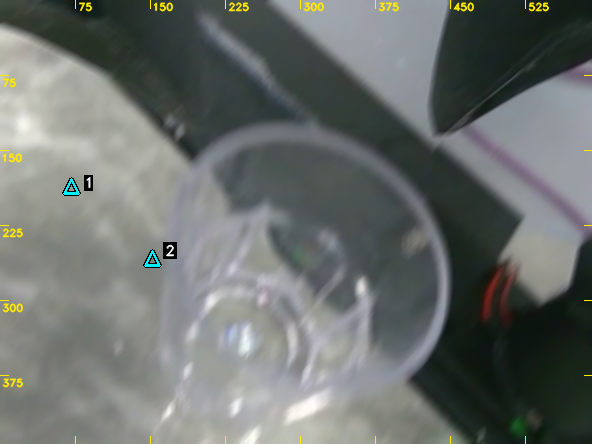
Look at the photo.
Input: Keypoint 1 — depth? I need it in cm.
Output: 23.8 cm
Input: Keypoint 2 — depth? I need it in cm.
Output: 23.4 cm
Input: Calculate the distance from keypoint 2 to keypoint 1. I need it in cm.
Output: 4.8 cm
